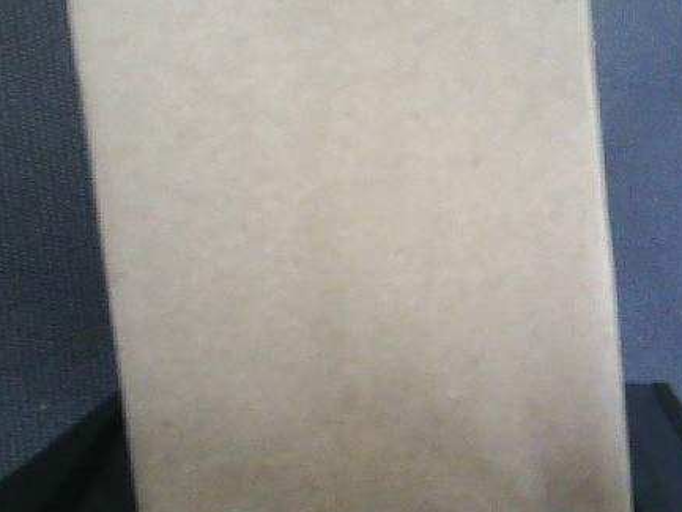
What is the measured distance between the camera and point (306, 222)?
0.076m

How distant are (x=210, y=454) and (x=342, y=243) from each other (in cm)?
2.4

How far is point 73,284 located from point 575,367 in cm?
22.1

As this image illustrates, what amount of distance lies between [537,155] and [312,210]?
2.3 centimetres

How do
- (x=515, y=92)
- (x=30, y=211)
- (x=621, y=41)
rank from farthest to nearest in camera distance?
1. (x=621, y=41)
2. (x=30, y=211)
3. (x=515, y=92)

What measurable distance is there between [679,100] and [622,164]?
6.2cm

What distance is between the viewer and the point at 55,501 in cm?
7.5

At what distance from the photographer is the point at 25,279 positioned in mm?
259

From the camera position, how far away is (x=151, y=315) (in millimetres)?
77

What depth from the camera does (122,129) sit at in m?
0.075

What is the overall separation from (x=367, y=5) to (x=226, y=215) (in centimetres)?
2.4

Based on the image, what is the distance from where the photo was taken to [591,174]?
76 millimetres

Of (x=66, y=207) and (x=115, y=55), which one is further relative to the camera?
(x=66, y=207)

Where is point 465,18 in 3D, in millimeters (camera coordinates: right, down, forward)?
(12, -23, 74)

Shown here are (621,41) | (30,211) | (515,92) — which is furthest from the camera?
(621,41)

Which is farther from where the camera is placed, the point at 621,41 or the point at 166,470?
the point at 621,41

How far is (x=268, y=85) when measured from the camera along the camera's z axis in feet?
0.244

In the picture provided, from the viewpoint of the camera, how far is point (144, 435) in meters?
0.077

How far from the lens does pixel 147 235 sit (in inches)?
3.02

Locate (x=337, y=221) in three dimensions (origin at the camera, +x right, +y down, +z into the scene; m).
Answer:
(0.000, -0.003, 0.076)

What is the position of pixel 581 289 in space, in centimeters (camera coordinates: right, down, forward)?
(2.4, 0.3, 7.7)
